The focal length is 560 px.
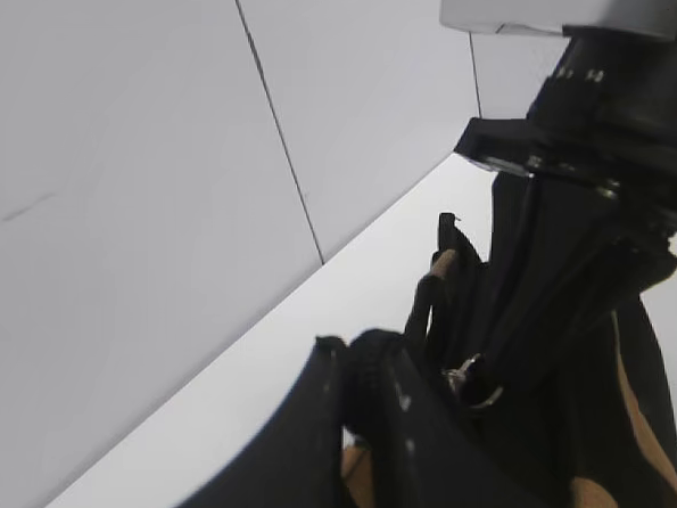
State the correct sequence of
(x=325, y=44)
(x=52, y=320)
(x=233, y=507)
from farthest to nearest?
(x=325, y=44) > (x=52, y=320) > (x=233, y=507)

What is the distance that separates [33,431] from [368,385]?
1.688 ft

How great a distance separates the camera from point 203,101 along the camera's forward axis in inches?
22.61

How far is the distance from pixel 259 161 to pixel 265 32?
14.1 centimetres

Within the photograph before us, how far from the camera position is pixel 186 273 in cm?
60.0

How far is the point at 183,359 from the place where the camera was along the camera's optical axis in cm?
61.9

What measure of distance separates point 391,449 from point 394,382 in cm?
1.8

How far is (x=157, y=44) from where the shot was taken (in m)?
0.528

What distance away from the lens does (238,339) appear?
2.182 feet

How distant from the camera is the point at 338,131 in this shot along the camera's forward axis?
0.728 metres

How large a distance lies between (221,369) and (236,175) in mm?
214

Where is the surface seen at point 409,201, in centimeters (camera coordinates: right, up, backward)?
(10.4, 7.8, -82.1)

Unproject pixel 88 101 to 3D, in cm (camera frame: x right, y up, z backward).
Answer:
(-21.9, 13.3, -49.3)

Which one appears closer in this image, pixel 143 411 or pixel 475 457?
pixel 475 457

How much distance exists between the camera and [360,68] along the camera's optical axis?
736 mm

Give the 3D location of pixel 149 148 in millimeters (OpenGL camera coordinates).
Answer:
(-182, 102, -543)

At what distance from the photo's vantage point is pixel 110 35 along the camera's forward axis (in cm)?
49.6

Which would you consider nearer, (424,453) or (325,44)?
(424,453)

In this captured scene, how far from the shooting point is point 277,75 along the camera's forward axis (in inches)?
25.11

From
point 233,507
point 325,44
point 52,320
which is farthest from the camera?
point 325,44

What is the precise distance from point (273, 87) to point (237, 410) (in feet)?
1.163

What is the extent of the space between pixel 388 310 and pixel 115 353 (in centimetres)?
28.3
